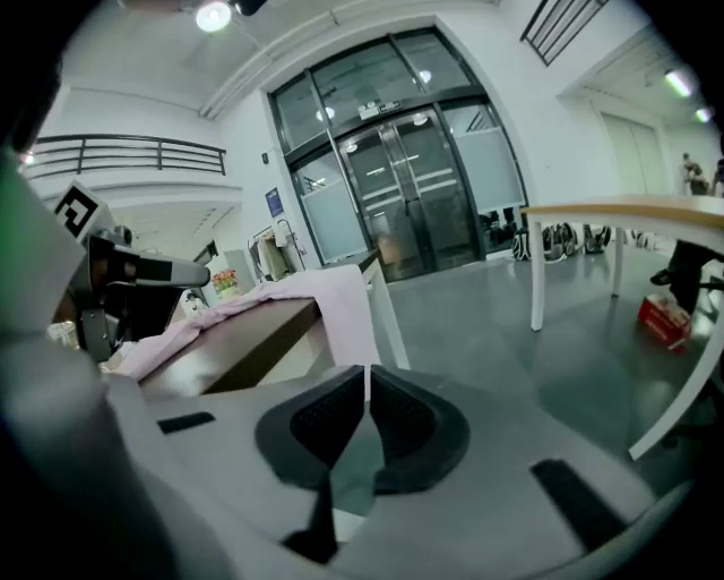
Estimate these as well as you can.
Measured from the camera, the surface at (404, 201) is 2.34 m away.
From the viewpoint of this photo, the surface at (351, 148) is 2.25 m away.
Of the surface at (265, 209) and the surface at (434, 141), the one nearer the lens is the surface at (434, 141).
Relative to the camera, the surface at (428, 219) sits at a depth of 2.34 m.
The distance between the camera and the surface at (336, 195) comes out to 2.60 m.
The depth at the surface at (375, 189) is 2.39 m.
